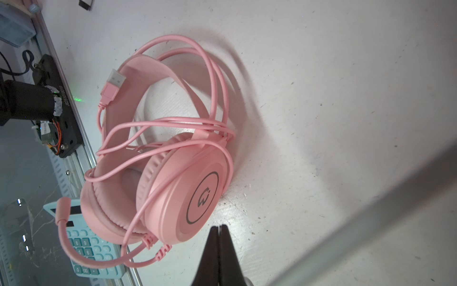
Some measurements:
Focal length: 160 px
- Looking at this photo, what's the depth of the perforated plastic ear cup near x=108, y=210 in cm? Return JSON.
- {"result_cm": 14.9}
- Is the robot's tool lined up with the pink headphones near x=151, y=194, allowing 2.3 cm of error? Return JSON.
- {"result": false}
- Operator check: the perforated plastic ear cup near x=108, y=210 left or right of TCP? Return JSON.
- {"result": "left"}
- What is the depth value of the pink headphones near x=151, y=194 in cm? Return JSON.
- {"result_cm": 11.8}
